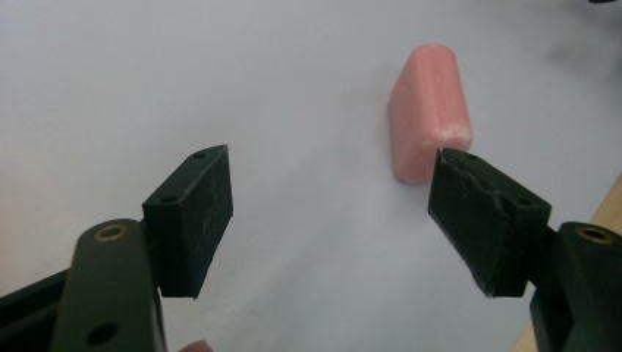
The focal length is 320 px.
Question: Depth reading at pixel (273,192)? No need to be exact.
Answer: 20 centimetres

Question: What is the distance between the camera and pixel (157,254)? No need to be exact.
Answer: 8 centimetres

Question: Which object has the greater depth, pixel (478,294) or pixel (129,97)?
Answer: pixel (129,97)

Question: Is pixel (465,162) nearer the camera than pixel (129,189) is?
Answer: yes

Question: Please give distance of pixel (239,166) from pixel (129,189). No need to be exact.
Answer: 7 centimetres

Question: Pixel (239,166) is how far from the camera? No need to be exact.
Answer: 21 centimetres

